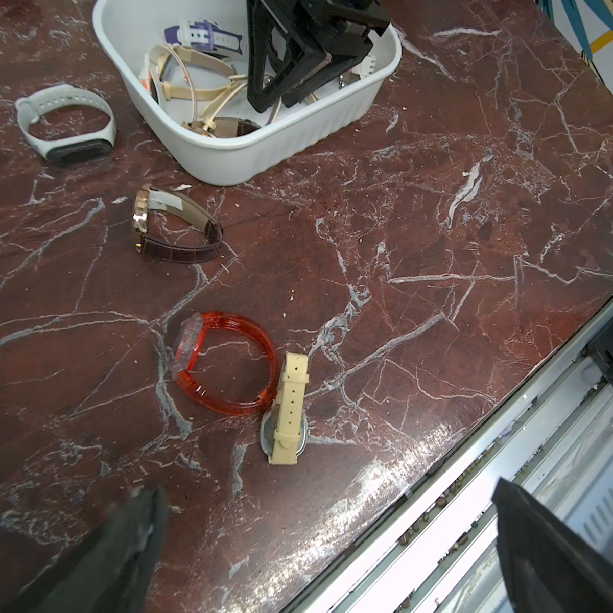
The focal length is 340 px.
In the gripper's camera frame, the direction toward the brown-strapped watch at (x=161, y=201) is up.
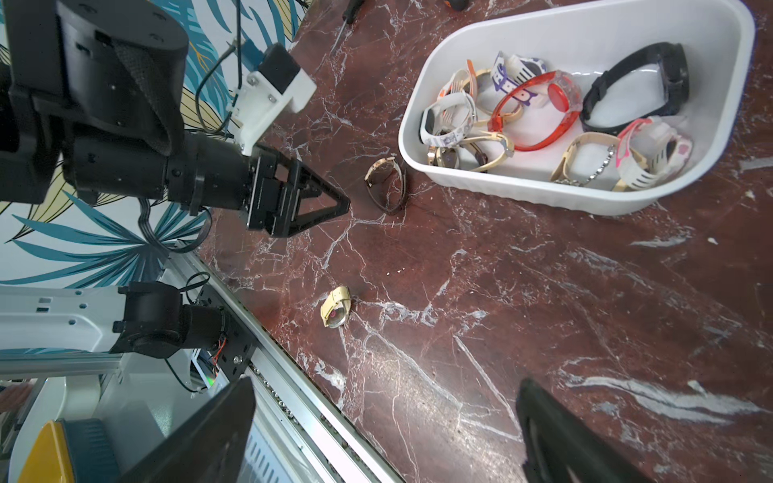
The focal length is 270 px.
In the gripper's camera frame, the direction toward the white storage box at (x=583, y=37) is up.
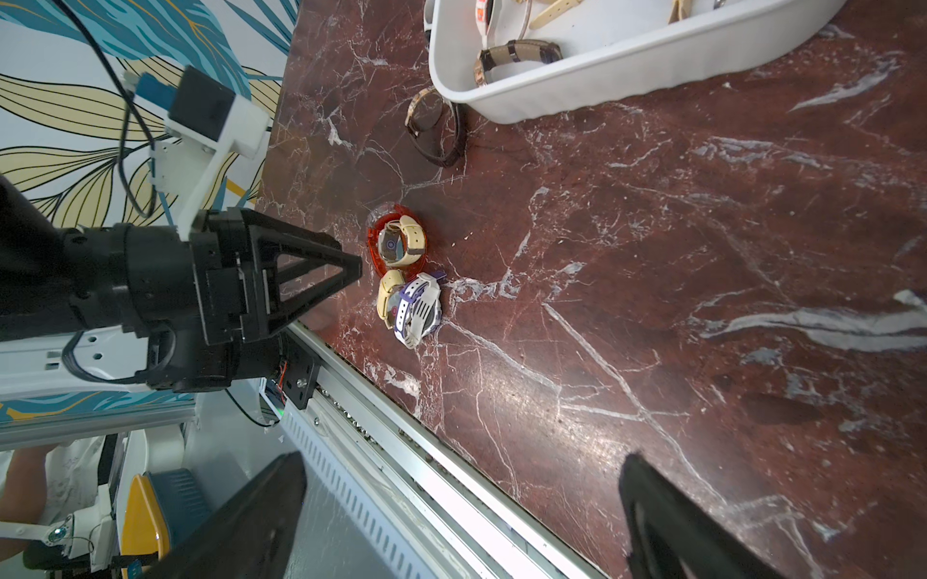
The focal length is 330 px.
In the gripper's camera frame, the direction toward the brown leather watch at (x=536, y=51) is up.
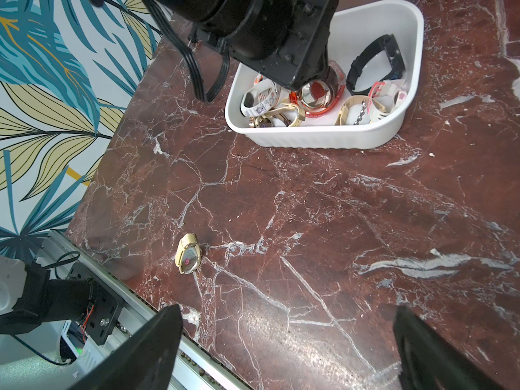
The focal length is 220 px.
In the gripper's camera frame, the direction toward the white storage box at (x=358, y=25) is up.
